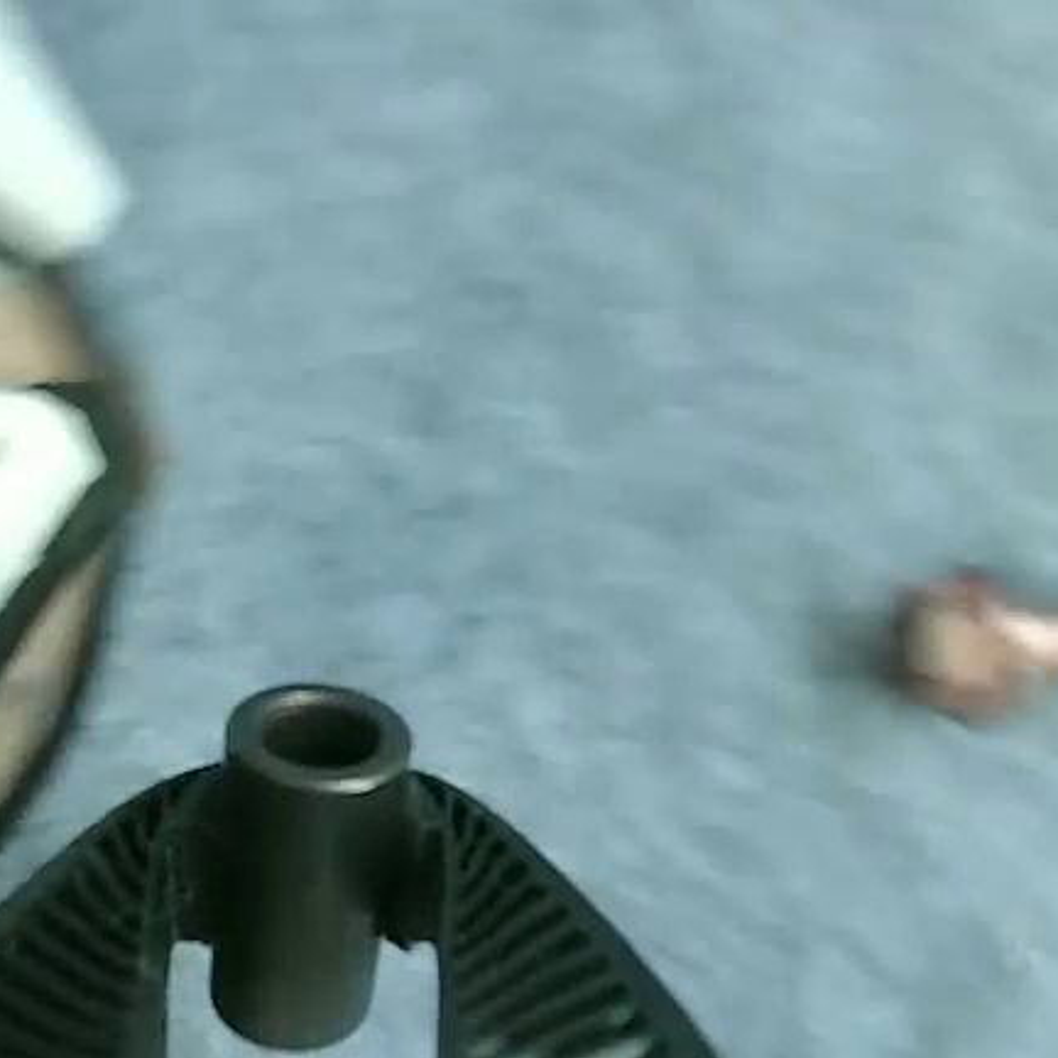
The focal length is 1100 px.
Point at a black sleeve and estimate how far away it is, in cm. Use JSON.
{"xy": [309, 868], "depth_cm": 10.7}
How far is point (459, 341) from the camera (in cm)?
15.3
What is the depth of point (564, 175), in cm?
15.2
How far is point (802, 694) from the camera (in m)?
0.148
